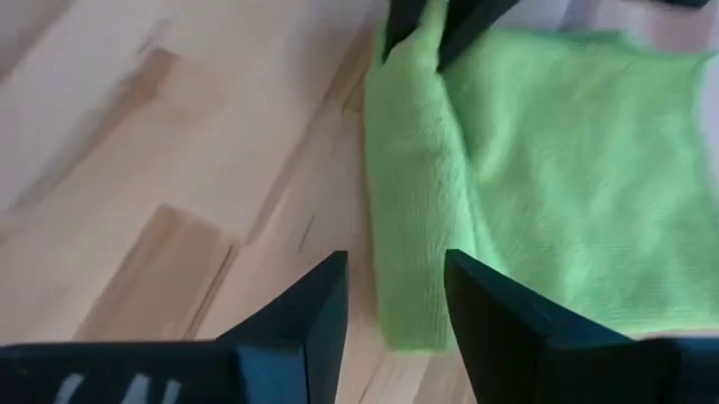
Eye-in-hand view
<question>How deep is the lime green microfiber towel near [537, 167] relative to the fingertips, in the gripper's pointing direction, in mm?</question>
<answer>approx. 77 mm</answer>
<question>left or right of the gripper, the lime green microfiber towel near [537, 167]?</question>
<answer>right</answer>
